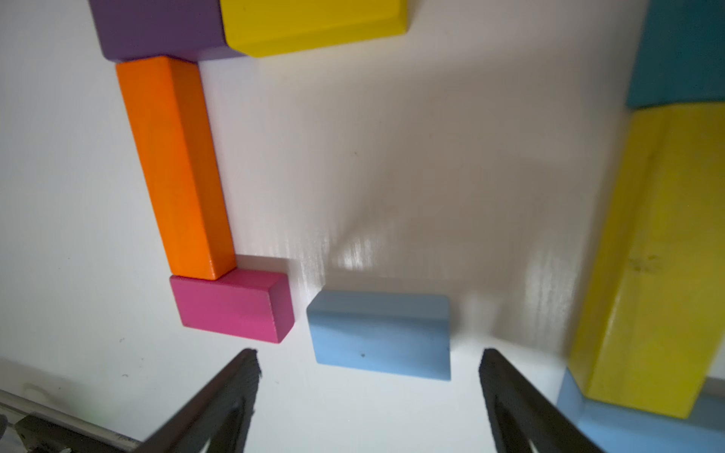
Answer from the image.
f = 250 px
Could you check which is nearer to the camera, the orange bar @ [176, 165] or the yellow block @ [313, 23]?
I'd say the yellow block.
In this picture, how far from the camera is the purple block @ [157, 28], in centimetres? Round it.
The depth is 10 cm.
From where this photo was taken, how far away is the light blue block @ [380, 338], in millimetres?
I'd say 104 mm.
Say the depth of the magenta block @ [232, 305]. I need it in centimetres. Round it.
I'd estimate 12 cm.
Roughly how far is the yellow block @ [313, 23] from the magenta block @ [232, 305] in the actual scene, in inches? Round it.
I get 5 in.
